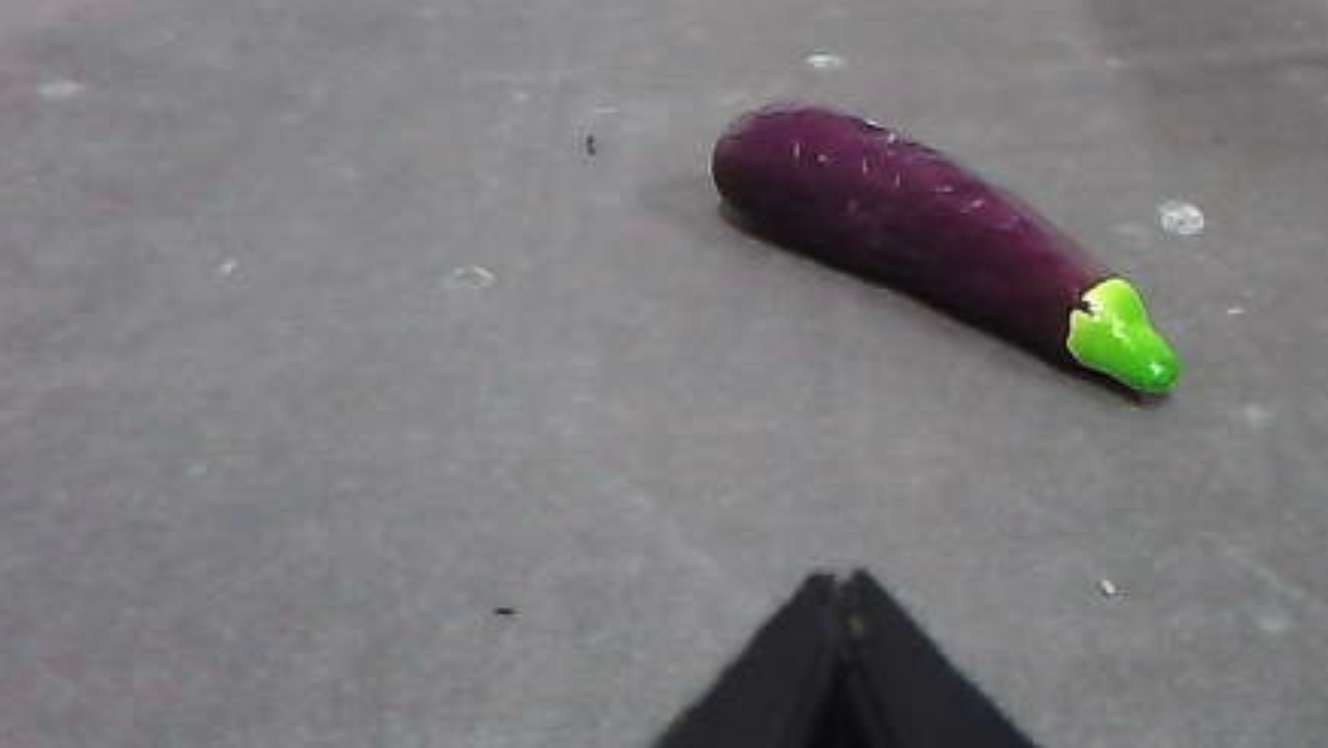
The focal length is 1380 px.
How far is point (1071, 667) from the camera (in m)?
0.292
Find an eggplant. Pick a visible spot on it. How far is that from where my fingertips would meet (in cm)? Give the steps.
Where the fingertips would meet: at (847, 671), depth ≈ 12.3 cm
Eggplant: at (837, 187), depth ≈ 41.6 cm
Forward = object depth − fingertip depth = 41.6 − 12.3 = 29.3 cm
Right of the fingertips ≈ -0.1 cm
Down from the fingertips ≈ -7.6 cm
Total distance = √(forward² + right² + down²) = √(29.3² + (-0.1)² + (-7.6)²) = 30.3 cm
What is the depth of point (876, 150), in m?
0.416
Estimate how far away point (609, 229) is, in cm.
45.4
